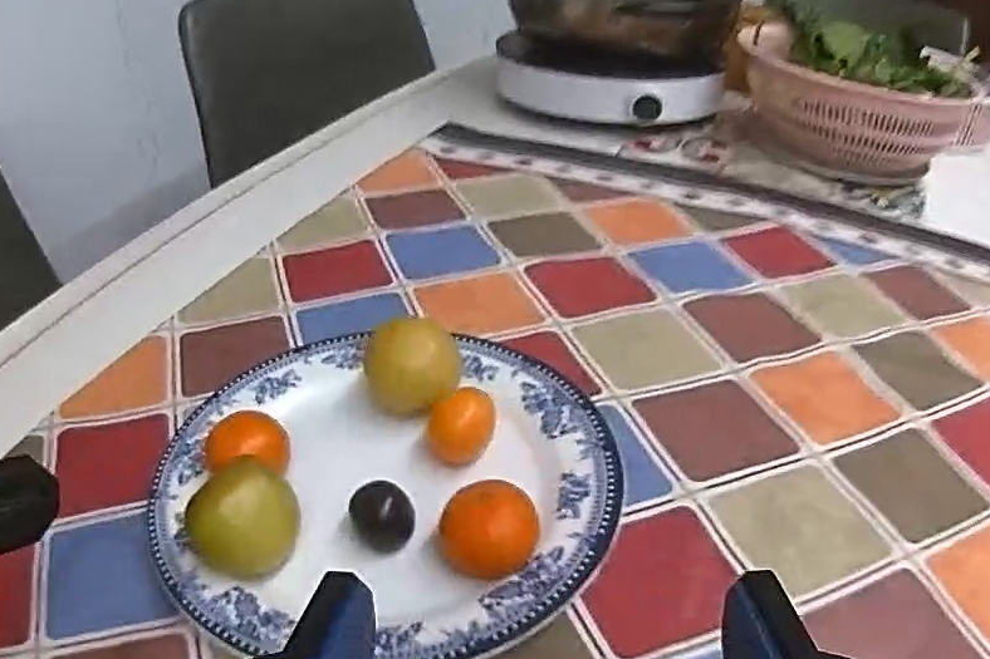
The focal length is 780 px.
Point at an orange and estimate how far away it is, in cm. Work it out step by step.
Position in the image: (490, 526)
Edge pixels: (439, 529), (539, 529)
Size in pixels = 539 - 439 = 100 px
Real size ≈ 3.9 cm
Depth = focal length · real size / size in pixels = 780 · 3.9 / 100 = 30.4 cm
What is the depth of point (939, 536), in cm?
33.0
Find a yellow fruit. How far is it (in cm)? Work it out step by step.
Position in the image: (413, 357)
Edge pixels: (405, 318), (418, 413)
Size in pixels = √((418 - 405)² + (413 - 318)²) = 96 px
Real size ≈ 4.6 cm
Depth = focal length · real size / size in pixels = 780 · 4.6 / 96 = 37.4 cm
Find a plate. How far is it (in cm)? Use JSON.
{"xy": [442, 616], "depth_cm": 28.3}
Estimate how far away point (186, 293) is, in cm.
47.3
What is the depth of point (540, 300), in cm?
47.7
